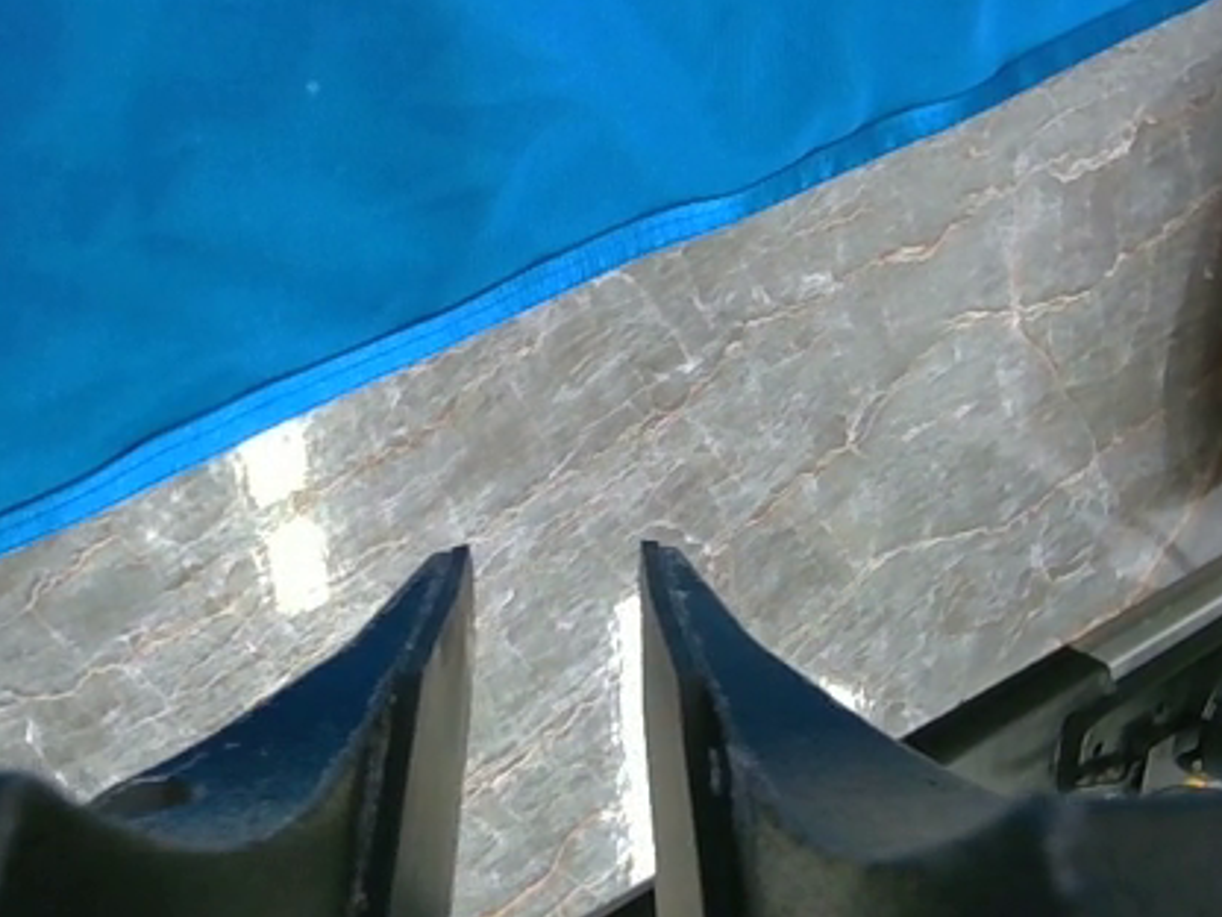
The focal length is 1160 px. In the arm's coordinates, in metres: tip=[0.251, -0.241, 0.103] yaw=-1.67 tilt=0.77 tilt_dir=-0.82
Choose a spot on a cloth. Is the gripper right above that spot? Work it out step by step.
Cloth: at (95, 92)
Where the gripper would land: (301, 399)
Offset right in the image ≈ -0.031 m
Offset up in the image ≈ 0.059 m
Image right, in the arm's axes = (cos(yaw), sin(yaw)) = (cos(-1.67), sin(-1.67)) = (-0.099, -0.995)
Image up, in the arm's axes = (-sin(yaw), cos(yaw)) = (0.995, -0.099)
Move = offset right × image right + offset up × image up = -0.031 × (-0.099, -0.995) + 0.059 × (0.995, -0.099) = (0.062, 0.025) m
New position = tip + move = (0.251, -0.241) + (0.062, 0.025) = (0.313, -0.216) m
Length of the move = √(0.062² + 0.025²) = 0.067 m
Lined up (within 0.02 m)? 0.067 ≥ 0.02, so no
